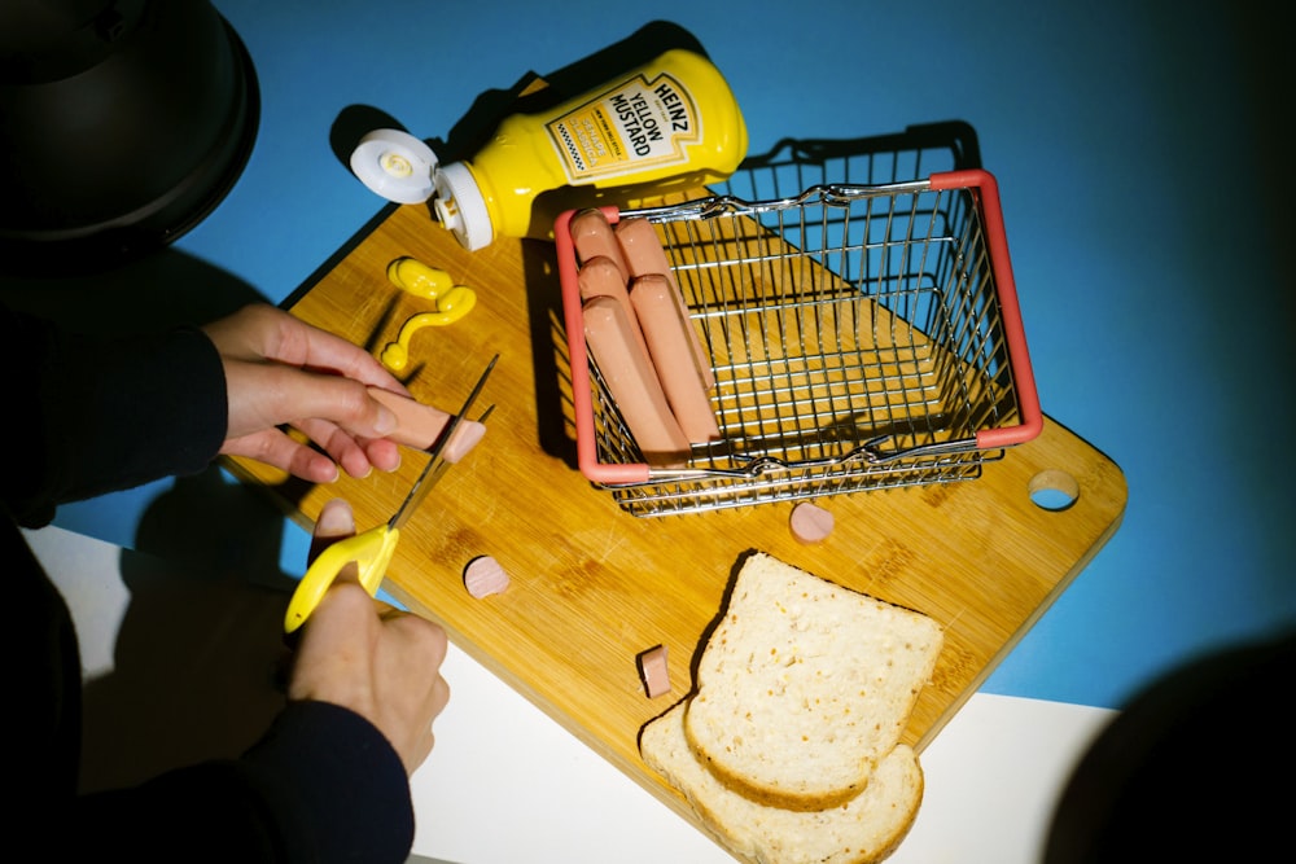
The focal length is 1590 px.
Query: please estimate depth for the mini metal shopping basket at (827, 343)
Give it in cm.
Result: Maybe 79.2 centimetres.
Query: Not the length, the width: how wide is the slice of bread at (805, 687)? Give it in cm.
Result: Somewhere near 10.8 centimetres.
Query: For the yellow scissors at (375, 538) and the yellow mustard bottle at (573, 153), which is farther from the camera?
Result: The yellow mustard bottle, it's more distant.
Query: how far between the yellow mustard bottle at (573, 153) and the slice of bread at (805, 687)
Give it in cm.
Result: That's roughly 27.8 centimetres.
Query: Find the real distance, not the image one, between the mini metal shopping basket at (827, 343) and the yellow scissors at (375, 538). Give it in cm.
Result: They're about 25.3 centimetres apart.
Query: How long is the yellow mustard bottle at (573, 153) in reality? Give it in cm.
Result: Looks like 18.5 centimetres.
